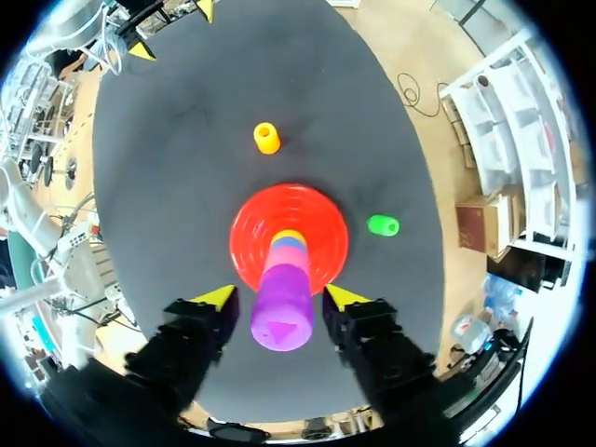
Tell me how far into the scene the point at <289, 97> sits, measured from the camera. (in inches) Depth: 10.7 in.
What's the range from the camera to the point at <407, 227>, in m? Roughly 0.281 m.
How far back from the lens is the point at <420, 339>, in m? It's roughly 0.299 m from the lens.
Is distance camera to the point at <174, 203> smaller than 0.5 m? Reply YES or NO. YES.
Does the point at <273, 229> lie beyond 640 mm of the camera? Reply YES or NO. NO.
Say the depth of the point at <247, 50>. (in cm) I'd estimate 26.3 cm.
